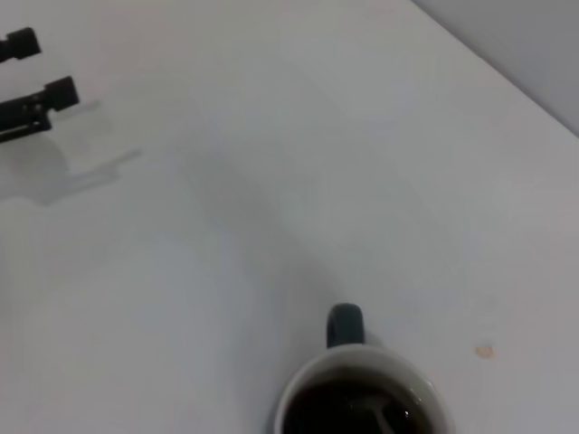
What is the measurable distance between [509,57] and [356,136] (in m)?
0.16

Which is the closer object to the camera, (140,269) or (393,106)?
(140,269)

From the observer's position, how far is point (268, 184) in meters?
0.42

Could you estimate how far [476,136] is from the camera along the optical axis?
0.46 meters

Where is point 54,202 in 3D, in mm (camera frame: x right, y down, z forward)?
(-173, -12, 397)

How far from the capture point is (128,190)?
407 mm

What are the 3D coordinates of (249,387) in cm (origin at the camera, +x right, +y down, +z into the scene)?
(-2.8, 10.1, 32.7)

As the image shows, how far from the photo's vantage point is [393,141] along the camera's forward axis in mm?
452

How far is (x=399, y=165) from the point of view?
437 millimetres

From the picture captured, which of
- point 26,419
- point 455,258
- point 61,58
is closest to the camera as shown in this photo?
point 26,419

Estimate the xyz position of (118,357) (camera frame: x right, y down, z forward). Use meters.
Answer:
(-0.107, 0.084, 0.333)

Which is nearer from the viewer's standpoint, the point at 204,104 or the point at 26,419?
the point at 26,419

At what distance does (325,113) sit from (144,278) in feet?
0.68

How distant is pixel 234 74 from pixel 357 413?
316 millimetres

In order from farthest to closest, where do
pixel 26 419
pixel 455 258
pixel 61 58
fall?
pixel 61 58, pixel 455 258, pixel 26 419

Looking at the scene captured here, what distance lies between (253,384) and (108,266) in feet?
0.42

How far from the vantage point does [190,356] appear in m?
0.34

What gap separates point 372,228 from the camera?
15.72 inches

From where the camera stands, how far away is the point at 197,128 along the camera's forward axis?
0.45 m

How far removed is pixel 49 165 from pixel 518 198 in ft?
1.18

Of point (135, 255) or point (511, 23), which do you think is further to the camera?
point (511, 23)

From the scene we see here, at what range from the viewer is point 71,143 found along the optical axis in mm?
431

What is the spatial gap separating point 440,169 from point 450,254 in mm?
79
